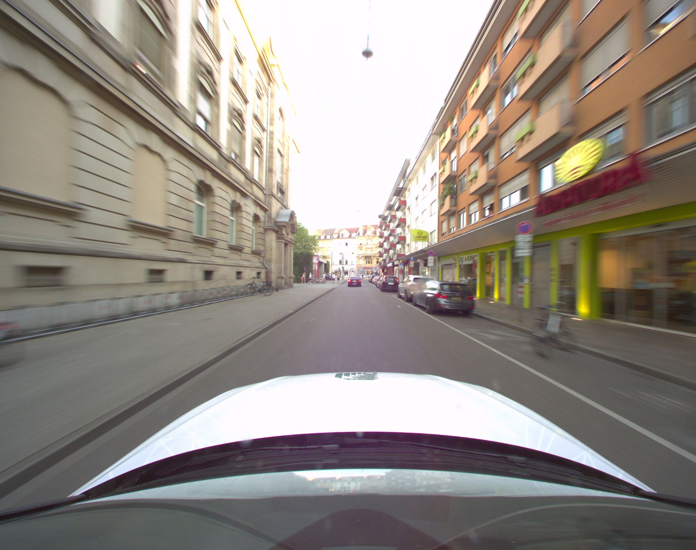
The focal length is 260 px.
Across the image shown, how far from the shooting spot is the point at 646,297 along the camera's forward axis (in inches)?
333

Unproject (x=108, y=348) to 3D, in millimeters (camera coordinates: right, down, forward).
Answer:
(-4531, 1380, 4820)

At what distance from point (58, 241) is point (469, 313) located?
13189 mm

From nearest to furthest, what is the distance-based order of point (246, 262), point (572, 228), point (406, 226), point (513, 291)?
point (572, 228)
point (513, 291)
point (246, 262)
point (406, 226)

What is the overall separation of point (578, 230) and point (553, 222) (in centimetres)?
203

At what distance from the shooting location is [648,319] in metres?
8.10

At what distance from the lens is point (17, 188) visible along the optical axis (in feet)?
19.1

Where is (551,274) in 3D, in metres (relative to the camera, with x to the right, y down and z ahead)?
(8.08, 0.05, 10.57)

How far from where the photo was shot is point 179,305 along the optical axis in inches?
378

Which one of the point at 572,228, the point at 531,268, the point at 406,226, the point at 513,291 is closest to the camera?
the point at 572,228

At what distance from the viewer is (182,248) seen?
1120 centimetres

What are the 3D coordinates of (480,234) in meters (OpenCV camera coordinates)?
(6.89, -2.07, 14.01)

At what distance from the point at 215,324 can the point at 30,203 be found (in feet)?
15.6

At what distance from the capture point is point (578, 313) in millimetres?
9302

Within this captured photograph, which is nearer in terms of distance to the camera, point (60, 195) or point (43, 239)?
point (43, 239)

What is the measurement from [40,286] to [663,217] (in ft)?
50.8

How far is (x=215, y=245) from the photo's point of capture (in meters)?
13.8

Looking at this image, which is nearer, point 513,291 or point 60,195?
point 60,195

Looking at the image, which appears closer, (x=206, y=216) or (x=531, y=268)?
(x=531, y=268)

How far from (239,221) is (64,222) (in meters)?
10.6

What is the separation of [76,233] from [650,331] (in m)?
15.6

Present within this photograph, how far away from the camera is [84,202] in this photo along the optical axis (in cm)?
712

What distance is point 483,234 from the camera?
13835 millimetres
